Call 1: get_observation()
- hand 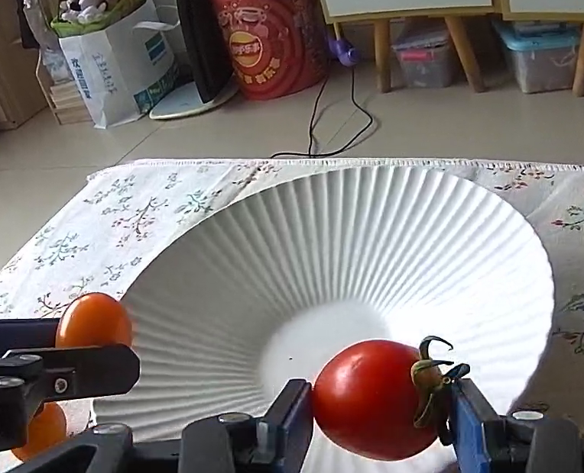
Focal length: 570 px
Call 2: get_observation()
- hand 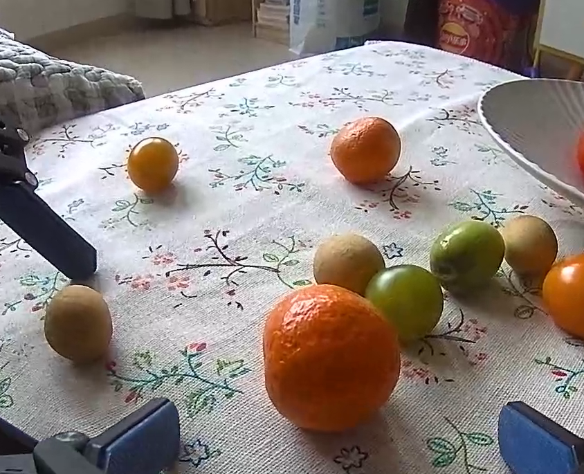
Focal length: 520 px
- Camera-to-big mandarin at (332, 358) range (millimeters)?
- That's 128 millimetres.
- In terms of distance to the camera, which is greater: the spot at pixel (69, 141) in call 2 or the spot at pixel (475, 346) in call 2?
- Probably the spot at pixel (69, 141) in call 2.
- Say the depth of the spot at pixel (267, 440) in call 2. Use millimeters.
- 143 millimetres.
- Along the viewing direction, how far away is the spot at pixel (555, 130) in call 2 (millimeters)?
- Roughly 279 millimetres.
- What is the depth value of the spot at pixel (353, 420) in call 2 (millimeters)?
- About 133 millimetres.
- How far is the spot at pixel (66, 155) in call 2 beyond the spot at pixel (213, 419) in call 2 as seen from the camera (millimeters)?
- 168 millimetres, approximately.
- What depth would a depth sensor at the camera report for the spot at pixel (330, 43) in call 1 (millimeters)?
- Its depth is about 1297 millimetres.
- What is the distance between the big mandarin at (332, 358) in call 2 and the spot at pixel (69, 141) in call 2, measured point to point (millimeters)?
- My estimate is 282 millimetres.
